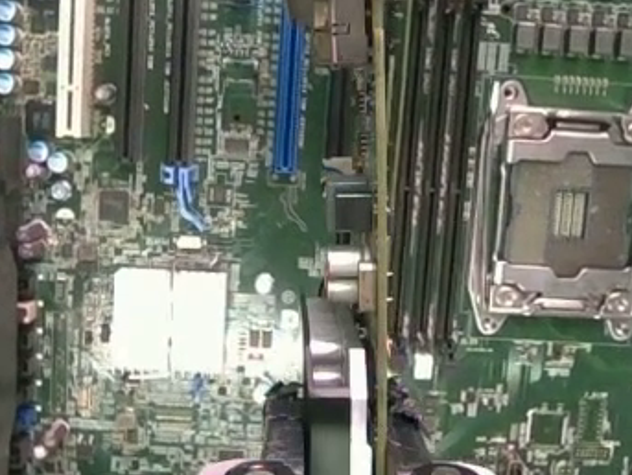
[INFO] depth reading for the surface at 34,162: 10.9 inches
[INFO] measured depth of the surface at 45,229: 11.3 inches
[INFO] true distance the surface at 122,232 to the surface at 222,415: 3.4 inches
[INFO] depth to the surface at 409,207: 11.4 inches
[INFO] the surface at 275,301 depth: 11.7 inches
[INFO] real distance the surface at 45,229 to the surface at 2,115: 1.9 inches
